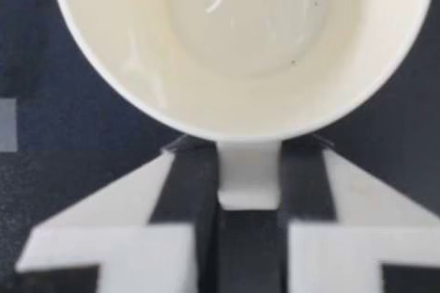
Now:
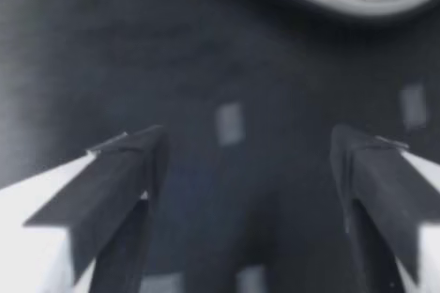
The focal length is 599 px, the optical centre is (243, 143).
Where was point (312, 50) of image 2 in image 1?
out of view
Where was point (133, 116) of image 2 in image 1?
out of view
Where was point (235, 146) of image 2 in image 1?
out of view
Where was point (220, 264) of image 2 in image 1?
out of view
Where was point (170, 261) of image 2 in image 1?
out of view
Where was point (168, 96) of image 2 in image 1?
out of view
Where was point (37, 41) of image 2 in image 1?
out of view
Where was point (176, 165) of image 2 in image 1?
out of view
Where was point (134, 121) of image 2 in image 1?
out of view
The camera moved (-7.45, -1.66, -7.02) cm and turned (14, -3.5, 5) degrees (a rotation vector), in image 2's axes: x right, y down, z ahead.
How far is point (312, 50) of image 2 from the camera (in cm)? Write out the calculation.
Same point in image 1: out of view, so can't triangulate
Depth ≈ 29.6 cm
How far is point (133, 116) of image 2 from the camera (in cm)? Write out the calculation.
Same point in image 1: out of view, so can't triangulate
Depth ≈ 29.7 cm
